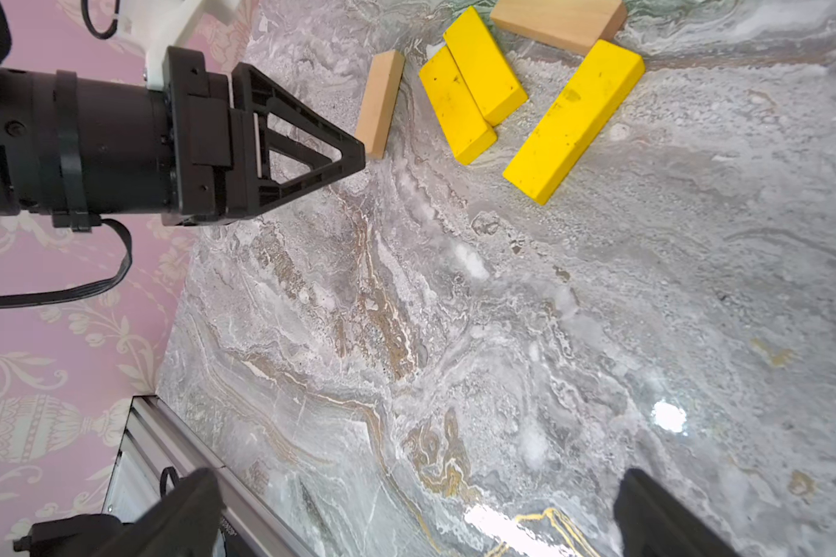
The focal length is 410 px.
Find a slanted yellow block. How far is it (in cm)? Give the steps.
Pixel: (483, 65)
Endpoints: (464, 77), (502, 54)
Size in the image = √((502 − 464)² + (77 − 54)²) = 44 px
True size ≈ 3.0 cm
Depth = focal length × true size ÷ size in the image = 410 × 3.0 ÷ 44 = 28.0 cm
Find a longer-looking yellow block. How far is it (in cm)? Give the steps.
Pixel: (609, 73)
Endpoints: (553, 103), (596, 135)
Size in the image = √((596 − 553)² + (135 − 103)²) = 54 px
True size ≈ 3.1 cm
Depth = focal length × true size ÷ size in the image = 410 × 3.1 ÷ 54 = 23.5 cm
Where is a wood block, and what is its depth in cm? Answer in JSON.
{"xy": [568, 17], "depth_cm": 25.5}
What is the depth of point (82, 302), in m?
0.548
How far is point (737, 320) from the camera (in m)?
0.185
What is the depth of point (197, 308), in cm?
53.1
